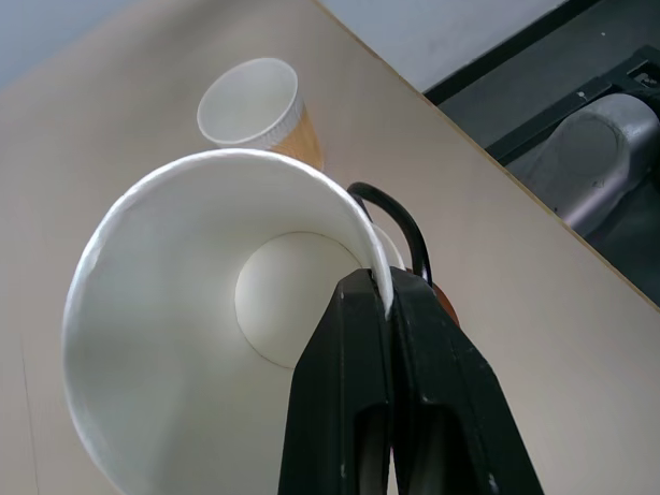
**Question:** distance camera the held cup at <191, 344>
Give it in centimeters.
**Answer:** 13.4 cm

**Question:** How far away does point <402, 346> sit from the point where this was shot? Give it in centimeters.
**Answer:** 6.7 cm

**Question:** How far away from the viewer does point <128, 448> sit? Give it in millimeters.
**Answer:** 93 mm

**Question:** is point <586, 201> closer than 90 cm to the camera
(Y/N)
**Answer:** Y

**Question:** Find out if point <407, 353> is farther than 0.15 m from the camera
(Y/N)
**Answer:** N

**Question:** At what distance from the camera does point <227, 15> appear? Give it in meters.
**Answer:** 0.468 m

